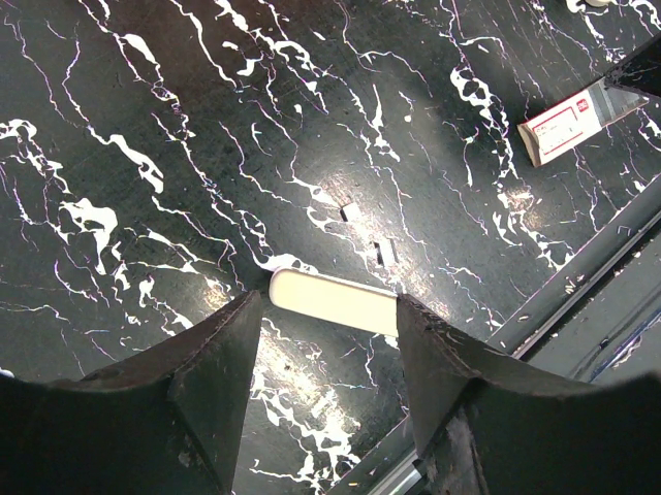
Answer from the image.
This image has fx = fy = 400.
(1) Estimate depth: the point at (316, 370).
(a) 0.475 m
(b) 0.677 m
(c) 0.333 m
Solution: c
(2) Is the point at (362, 161) nearer the camera than the point at (207, 428) is?
(a) No
(b) Yes
Solution: a
(3) how far away is the point at (36, 265) from the camera in this shot
(a) 0.159 m
(b) 0.288 m
(c) 0.087 m
(d) 0.524 m
Solution: b
(4) Am I right that the point at (79, 299) is closer to the camera than the point at (381, 426), or not?
(a) No
(b) Yes
Solution: b
(5) Looking at this photo, what's the depth of the point at (247, 139)?
(a) 0.310 m
(b) 0.156 m
Solution: a
